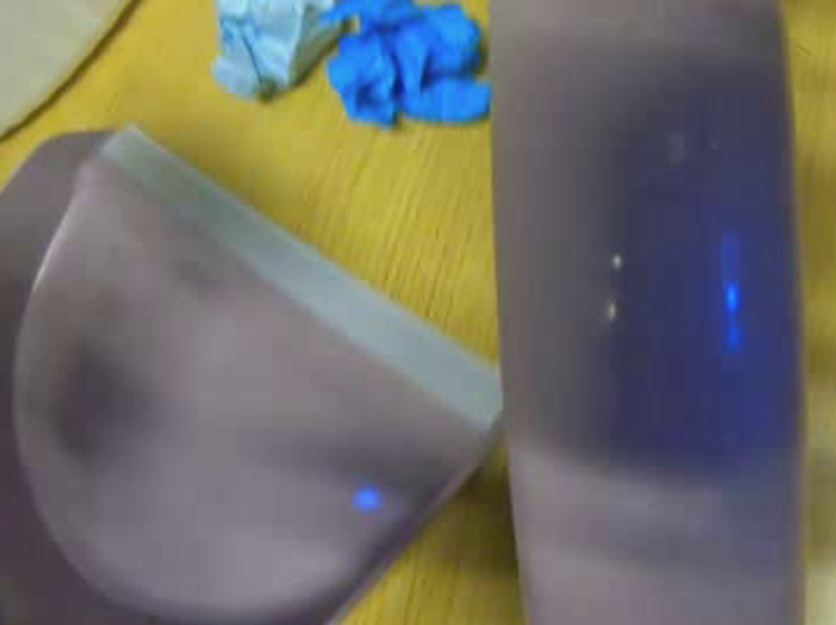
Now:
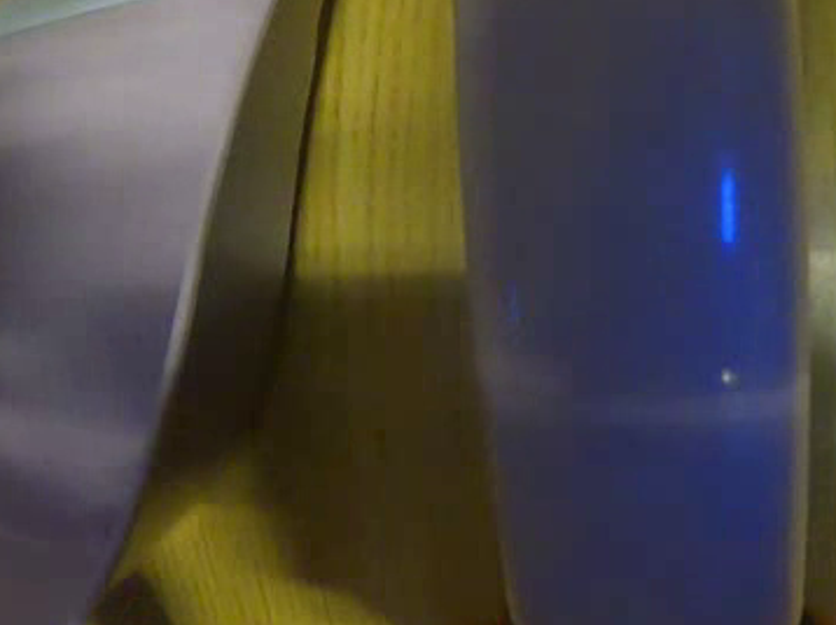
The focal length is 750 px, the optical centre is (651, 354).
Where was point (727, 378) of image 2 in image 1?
moved
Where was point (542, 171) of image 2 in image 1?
moved
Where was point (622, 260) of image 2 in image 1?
moved
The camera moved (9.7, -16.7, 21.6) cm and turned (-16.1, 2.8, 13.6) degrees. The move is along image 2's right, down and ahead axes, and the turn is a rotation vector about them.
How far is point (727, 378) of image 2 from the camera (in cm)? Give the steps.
Same point in image 1: it moved, so can't triangulate
Estimated depth: about 8.8 cm
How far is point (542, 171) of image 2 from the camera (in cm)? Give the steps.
Same point in image 1: it moved, so can't triangulate
Estimated depth: about 8.3 cm
